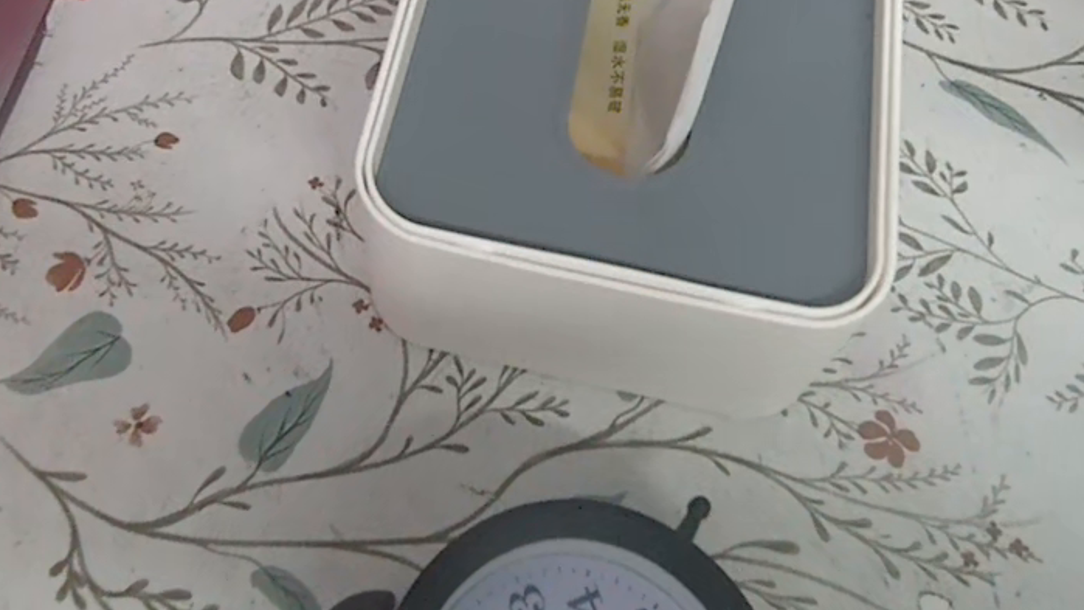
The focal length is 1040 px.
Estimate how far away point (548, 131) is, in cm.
23.8
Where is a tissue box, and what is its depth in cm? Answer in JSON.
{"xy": [687, 284], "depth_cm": 22.1}
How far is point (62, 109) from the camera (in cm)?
31.2
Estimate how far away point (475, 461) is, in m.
0.263
